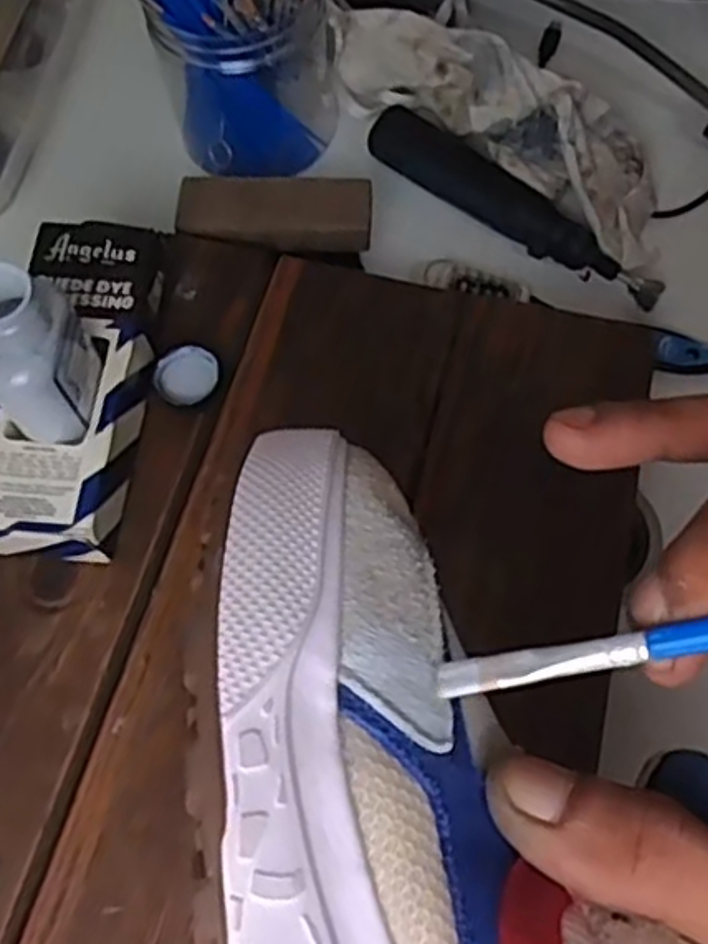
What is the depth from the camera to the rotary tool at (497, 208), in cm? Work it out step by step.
Edge pixels: (373, 123), (658, 296)
Real span across the line of sight ≈ 17.4 cm
Span in the image = √((658 − 373)² + (296 − 123)²) = 333 px
Focal length ≈ 930 px
Depth = focal length × real span / span in the image = 930 × 17.4 / 333 = 48.6 cm
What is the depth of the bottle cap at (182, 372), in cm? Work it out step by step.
Edge pixels: (153, 375), (220, 375)
Real span across the line of sight ≈ 2.9 cm
Span in the image = 220 − 153 = 67 px
Depth = focal length × real span / span in the image = 930 × 2.9 / 67 = 40.3 cm
